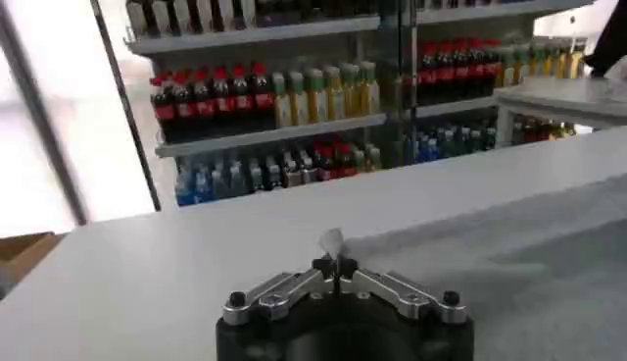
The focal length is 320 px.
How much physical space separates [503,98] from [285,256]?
119.6cm

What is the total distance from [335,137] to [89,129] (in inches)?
51.64

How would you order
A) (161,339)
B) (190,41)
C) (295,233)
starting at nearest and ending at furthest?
(161,339)
(295,233)
(190,41)

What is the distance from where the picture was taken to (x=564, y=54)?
1420mm

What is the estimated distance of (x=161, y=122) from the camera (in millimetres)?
1177

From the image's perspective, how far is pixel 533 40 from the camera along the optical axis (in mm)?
1476

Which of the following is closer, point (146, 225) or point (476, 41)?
point (146, 225)

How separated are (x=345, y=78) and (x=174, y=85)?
2.100 feet

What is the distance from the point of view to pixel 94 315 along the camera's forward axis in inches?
11.70

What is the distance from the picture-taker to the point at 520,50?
1.377m

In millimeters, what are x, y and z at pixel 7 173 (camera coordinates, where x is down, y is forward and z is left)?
(-61, 1704, 1629)

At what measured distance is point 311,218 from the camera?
42.9 cm

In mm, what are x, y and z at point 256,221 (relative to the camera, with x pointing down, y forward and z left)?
(49, 436, 78)

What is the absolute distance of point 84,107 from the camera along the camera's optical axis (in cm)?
165.8

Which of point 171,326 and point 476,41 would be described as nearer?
point 171,326

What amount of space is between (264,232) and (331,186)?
0.153 meters

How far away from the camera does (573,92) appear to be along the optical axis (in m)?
1.019

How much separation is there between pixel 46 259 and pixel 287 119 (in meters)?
0.950

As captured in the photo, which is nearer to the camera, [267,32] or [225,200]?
[225,200]

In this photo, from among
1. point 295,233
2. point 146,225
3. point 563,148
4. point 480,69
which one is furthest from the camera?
point 480,69

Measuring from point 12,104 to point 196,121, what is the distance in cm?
114.9

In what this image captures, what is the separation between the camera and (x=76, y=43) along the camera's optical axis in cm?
155.5

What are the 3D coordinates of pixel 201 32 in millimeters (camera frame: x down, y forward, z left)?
(-534, 1133, 399)
